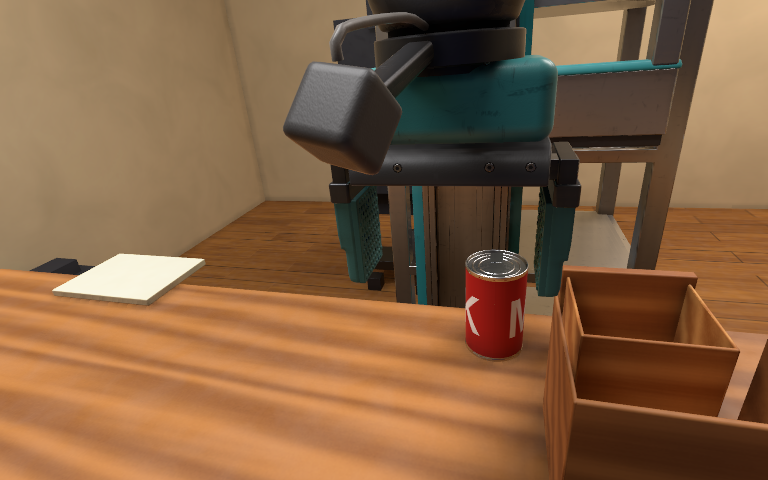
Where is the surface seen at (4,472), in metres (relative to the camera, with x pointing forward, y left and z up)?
(0.387, 0.356, -0.218)

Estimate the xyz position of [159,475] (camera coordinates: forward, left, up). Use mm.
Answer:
(371, 202, -212)

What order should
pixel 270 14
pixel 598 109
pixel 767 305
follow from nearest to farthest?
pixel 598 109 < pixel 767 305 < pixel 270 14

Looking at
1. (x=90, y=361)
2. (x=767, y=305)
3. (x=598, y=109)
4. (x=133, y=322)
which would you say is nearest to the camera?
(x=90, y=361)

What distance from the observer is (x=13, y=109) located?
69.22 inches

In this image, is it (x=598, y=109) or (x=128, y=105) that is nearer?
(x=598, y=109)

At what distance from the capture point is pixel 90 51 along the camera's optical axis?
2.070 metres

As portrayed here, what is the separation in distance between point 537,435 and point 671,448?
0.490 feet

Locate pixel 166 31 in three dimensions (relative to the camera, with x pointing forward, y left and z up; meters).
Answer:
(2.522, 1.332, 1.277)

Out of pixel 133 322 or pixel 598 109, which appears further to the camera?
pixel 598 109

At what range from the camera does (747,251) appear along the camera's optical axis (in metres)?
2.176

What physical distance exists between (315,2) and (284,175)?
4.339 ft

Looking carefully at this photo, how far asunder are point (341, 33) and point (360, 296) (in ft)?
6.525

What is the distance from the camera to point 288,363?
0.495 meters

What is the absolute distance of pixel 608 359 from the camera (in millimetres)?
354

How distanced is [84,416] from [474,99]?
1.686 feet

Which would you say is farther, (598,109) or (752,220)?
(752,220)

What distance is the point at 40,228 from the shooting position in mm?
1880

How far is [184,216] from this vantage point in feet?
8.951

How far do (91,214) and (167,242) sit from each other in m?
0.526

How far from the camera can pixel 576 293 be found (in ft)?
1.460

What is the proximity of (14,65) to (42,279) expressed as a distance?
5.233 feet

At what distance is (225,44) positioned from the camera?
10.008 feet
